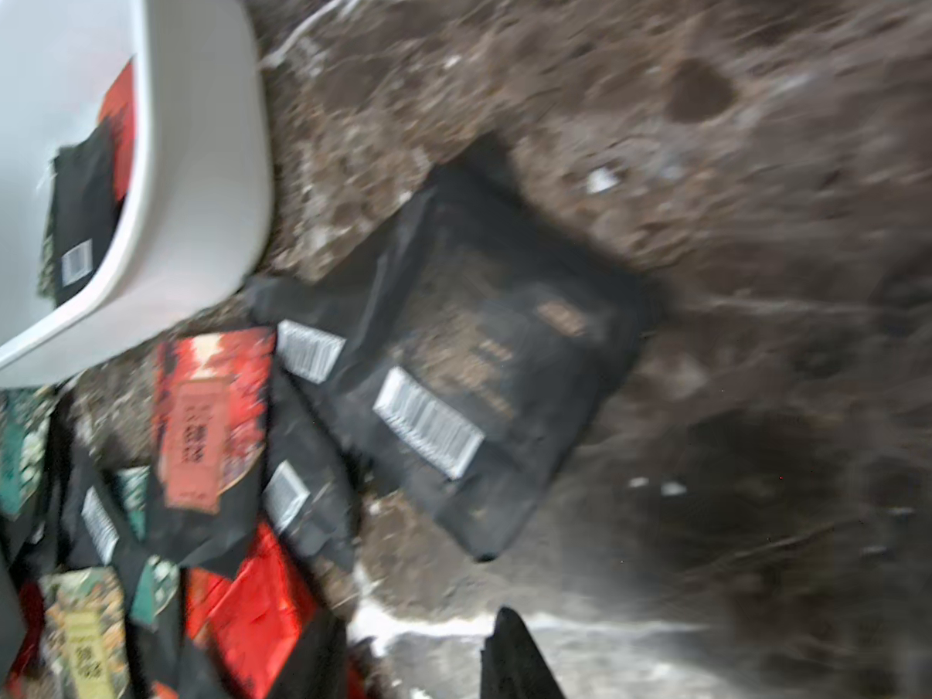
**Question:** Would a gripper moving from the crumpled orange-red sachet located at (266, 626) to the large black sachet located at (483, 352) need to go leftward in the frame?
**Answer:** no

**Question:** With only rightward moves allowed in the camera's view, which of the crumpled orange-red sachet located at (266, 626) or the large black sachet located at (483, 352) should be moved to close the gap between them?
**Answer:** the crumpled orange-red sachet

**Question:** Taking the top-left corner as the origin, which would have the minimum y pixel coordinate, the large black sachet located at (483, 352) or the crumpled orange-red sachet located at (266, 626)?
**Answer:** the large black sachet

